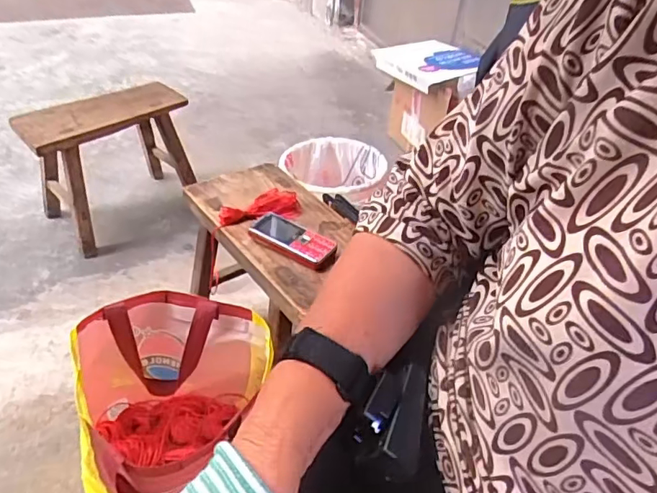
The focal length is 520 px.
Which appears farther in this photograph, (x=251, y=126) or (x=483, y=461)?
(x=251, y=126)

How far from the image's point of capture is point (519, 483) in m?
0.29

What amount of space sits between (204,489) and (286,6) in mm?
2085

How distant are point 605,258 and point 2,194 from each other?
141.3 centimetres

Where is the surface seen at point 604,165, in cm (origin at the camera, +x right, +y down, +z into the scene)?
(12.2, -3.6, 23.1)

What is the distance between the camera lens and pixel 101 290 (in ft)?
3.54

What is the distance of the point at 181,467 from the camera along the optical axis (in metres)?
0.54

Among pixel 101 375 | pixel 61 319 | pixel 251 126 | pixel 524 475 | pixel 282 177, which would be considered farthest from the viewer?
pixel 251 126

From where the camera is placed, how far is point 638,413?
8.75 inches

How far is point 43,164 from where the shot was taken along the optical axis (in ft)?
3.60

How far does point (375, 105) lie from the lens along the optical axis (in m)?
1.68

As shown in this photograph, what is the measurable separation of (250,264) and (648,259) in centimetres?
57.9

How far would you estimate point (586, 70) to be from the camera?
0.25 metres

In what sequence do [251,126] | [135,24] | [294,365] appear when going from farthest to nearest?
[135,24]
[251,126]
[294,365]

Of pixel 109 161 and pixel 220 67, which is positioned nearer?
pixel 109 161

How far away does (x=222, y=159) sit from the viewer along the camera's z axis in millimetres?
1455

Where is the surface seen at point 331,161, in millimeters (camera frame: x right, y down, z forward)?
(5, -189, 1148)

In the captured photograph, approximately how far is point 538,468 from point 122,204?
1208 mm

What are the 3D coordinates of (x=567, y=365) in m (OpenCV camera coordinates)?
(0.108, 0.054, 0.241)

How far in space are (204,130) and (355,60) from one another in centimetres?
62.5

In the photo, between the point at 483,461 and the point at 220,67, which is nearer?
the point at 483,461

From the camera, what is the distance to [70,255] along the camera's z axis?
44.94 inches

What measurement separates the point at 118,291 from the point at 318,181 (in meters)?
0.49
